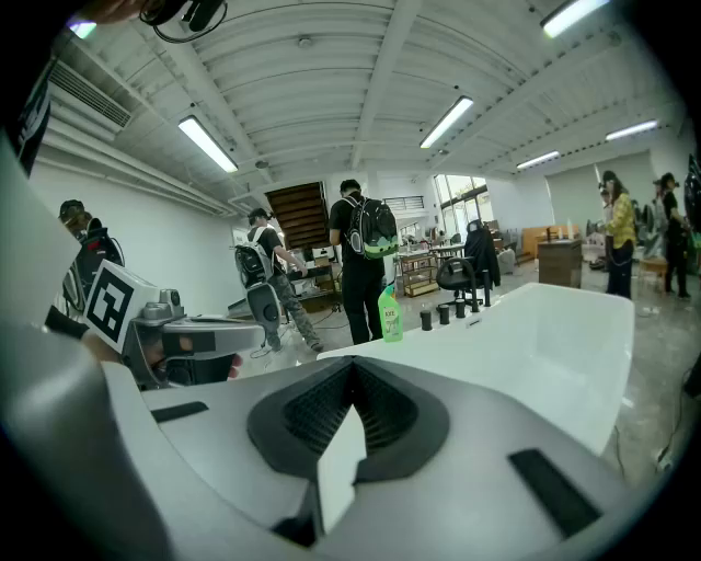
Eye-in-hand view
Quick check: how far is the point at (283, 204) from the point at (495, 226)? Report lengths in metres. Leave out the unit. -> 5.97
Report the depth value at the point at (334, 144). Report lengths in metres. Leave out the unit. -> 2.15
Which is at less depth: the point at (492, 258) or the point at (495, 226)? -> point at (492, 258)
what is distance between the point at (370, 183) and the point at (343, 384)
Report lengths in metres. Leave out the unit. -> 3.65
Estimate the distance between the camera and the point at (321, 137). Report lengths in metres. Leave out the unit. -> 2.09
Given 0.07 metres, is the point at (343, 384) nearer the camera than that? Answer yes or no. -> No
Not the pixel distance, the real one: how far is the point at (334, 144) from the point at (492, 258)? Report lengths in metres. Leave out the unit. -> 2.65
